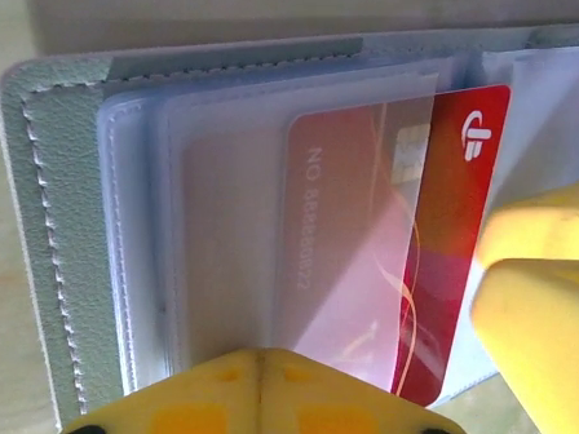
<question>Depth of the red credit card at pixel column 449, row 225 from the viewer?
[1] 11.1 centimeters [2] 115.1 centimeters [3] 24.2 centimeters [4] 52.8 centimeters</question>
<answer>1</answer>
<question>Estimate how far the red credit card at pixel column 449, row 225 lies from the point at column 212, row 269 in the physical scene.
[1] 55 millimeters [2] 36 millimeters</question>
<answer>1</answer>
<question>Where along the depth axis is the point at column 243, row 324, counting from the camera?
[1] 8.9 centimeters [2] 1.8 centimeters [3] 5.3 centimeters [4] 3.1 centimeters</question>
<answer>1</answer>
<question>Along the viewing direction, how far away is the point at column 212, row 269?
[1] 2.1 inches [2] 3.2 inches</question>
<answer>2</answer>
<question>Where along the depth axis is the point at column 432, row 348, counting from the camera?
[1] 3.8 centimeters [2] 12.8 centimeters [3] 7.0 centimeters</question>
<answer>2</answer>
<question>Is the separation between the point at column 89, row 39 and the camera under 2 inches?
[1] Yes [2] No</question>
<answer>2</answer>
